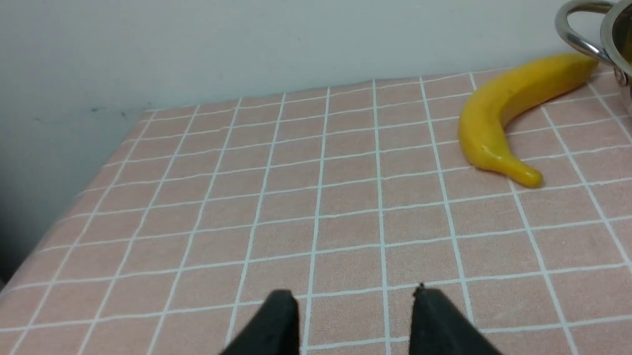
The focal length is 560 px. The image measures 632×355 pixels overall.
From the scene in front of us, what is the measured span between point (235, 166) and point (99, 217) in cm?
12.2

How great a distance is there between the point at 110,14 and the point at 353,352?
454 millimetres

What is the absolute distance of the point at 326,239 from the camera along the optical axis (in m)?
0.401

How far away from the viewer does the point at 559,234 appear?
0.356 m

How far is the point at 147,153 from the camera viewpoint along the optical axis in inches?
22.30

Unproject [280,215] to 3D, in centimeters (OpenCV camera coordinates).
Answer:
(-2.7, 2.9, 43.7)

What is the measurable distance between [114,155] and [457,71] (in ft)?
1.185

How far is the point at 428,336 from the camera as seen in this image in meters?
0.096

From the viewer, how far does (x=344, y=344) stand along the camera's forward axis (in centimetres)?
32.0

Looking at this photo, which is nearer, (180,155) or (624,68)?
(624,68)

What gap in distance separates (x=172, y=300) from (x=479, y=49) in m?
0.390

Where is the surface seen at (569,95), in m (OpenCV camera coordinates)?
(0.225, -0.073, 0.495)

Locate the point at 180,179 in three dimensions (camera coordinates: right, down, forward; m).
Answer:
(-0.121, 0.002, 0.512)

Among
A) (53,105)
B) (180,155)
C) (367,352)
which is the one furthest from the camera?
(53,105)

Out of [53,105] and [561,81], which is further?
[53,105]

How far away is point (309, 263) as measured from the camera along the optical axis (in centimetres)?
38.3

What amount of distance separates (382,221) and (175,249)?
15.6 cm

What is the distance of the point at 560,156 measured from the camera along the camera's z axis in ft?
1.396

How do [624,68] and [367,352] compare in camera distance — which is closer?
[367,352]

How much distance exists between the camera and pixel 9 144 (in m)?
0.715

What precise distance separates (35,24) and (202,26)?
0.179 m

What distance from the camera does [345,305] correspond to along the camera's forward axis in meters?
0.343

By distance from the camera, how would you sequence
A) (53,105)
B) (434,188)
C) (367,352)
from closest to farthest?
(367,352) → (434,188) → (53,105)
